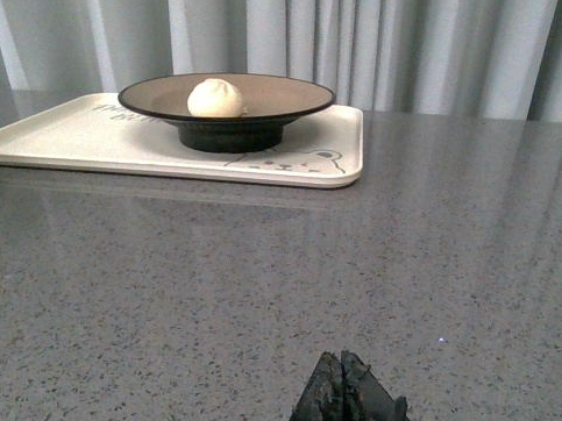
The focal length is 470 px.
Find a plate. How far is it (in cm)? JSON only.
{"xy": [278, 100], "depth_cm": 54.3}
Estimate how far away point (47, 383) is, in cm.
19.9
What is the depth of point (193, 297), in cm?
25.6
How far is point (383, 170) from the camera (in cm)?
44.4
